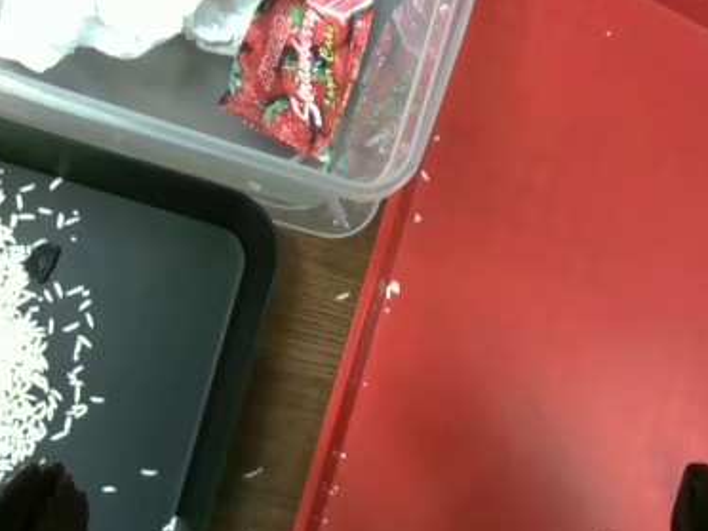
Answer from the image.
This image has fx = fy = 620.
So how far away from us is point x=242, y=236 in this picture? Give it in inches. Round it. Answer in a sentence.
The distance from the camera to point x=242, y=236 is 11 inches.
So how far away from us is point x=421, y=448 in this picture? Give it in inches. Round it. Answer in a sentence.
The distance from the camera to point x=421, y=448 is 12 inches.
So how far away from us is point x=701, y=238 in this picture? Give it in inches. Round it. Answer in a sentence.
The distance from the camera to point x=701, y=238 is 14 inches.
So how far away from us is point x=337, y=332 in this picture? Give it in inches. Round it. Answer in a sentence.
The distance from the camera to point x=337, y=332 is 11 inches.
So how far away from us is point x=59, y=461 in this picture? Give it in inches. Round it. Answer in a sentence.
The distance from the camera to point x=59, y=461 is 10 inches.
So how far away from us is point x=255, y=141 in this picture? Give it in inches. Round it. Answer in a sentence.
The distance from the camera to point x=255, y=141 is 11 inches.
